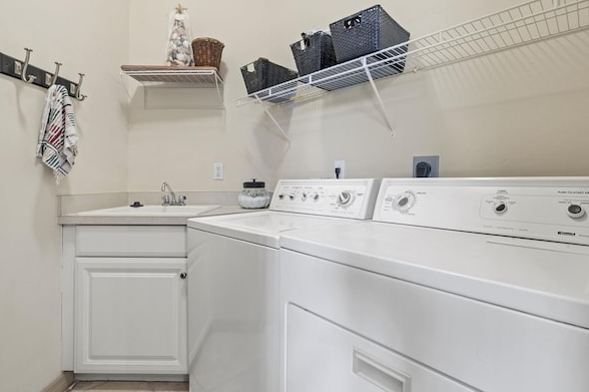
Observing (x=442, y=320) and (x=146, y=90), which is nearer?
(x=442, y=320)

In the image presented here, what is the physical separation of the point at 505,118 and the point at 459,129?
163mm

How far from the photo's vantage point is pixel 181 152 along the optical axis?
6.93 ft

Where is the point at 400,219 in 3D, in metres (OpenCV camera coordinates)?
(0.41, 0.09, 1.12)

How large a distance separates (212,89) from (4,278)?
154cm

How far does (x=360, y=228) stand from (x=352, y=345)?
1.44ft

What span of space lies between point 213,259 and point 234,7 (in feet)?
6.07

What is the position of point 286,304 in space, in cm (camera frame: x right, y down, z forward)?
(-2, 32, 87)

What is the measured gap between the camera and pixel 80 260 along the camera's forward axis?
1.50 meters

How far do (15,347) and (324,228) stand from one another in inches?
56.2

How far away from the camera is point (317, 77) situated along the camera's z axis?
1503 millimetres

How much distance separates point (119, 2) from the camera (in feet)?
6.45

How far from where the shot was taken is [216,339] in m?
1.19

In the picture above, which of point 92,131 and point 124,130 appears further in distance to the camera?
point 124,130

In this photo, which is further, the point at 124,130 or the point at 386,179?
the point at 124,130

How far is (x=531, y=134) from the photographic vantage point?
1.08 m

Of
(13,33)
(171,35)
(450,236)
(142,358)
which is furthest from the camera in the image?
(171,35)

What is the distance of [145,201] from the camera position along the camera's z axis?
212 centimetres

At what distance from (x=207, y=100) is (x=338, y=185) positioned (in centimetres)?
127

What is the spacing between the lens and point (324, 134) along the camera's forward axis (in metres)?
1.77

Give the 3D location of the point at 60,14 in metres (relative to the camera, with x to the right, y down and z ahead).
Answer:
(-1.21, -0.94, 1.48)

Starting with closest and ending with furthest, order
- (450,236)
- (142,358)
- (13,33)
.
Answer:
(450,236) < (13,33) < (142,358)

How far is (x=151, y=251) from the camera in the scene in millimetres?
1496
